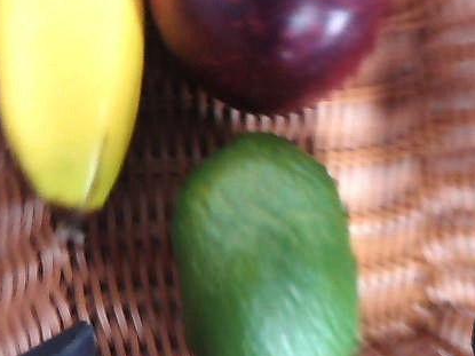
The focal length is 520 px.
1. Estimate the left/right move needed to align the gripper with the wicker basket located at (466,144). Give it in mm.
right by 61 millimetres
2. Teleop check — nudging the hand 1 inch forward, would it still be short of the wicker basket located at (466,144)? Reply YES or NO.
YES
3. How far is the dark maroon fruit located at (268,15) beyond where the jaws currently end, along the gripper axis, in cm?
2.6 centimetres
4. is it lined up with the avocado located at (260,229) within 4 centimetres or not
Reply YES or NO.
YES
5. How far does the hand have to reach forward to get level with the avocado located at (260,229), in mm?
20 millimetres
